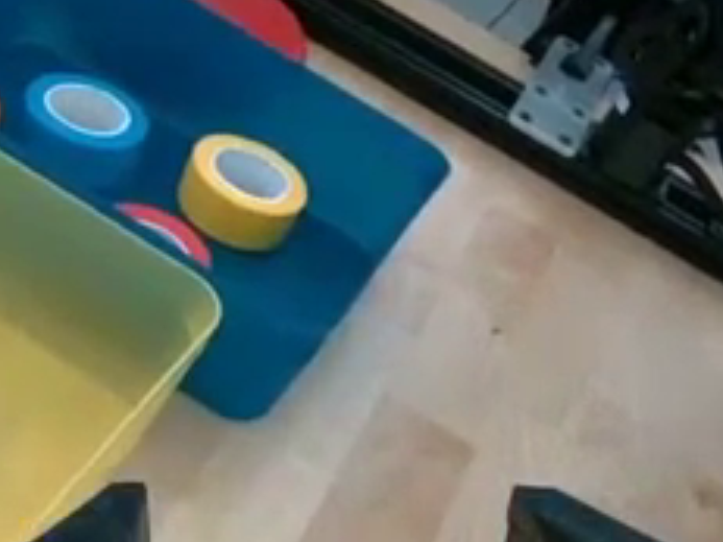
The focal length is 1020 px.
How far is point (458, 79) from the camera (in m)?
0.706
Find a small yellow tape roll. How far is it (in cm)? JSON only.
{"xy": [242, 189], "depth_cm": 49.5}
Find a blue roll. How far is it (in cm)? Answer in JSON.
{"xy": [89, 123], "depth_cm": 49.0}
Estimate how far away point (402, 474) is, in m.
0.437
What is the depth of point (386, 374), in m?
0.480
